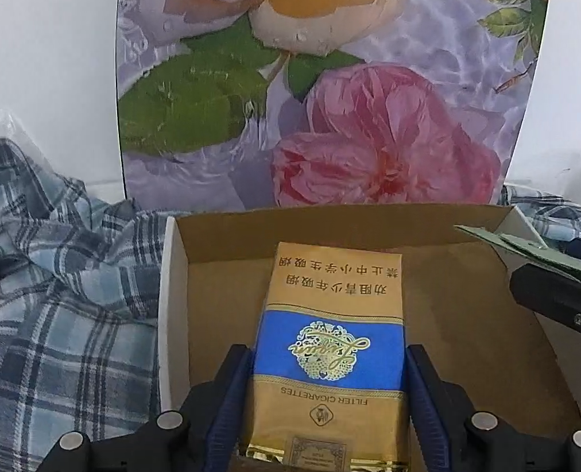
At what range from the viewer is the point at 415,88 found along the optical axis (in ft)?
0.687

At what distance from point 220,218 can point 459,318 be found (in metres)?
0.155

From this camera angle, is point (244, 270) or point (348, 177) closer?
point (244, 270)

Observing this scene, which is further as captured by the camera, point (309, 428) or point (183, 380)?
point (183, 380)

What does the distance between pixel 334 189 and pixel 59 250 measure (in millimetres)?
190

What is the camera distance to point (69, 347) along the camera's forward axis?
0.163 m

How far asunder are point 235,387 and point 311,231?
0.413 feet

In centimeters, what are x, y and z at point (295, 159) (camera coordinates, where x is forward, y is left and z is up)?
(23.4, -0.3, 5.2)

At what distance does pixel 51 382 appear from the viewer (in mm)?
145

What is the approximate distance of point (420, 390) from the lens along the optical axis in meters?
0.089

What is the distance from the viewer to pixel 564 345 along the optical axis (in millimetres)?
174

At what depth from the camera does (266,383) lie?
0.330 ft

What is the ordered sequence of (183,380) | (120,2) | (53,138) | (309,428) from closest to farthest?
(309,428), (183,380), (120,2), (53,138)

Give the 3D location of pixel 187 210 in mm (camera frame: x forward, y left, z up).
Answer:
(248, 75, 19)

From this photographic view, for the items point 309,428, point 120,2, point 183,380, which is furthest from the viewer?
point 120,2

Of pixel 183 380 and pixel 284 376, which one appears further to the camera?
pixel 183 380

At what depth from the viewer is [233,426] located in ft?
0.283

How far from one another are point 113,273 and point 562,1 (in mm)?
434

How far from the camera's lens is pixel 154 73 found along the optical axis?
7.72 inches

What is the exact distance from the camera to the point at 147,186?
23.5 centimetres

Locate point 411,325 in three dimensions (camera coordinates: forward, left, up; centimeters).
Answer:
(19.2, -7.0, -5.2)

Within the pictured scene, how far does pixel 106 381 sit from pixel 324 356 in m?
0.125

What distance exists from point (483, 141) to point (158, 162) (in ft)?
0.770
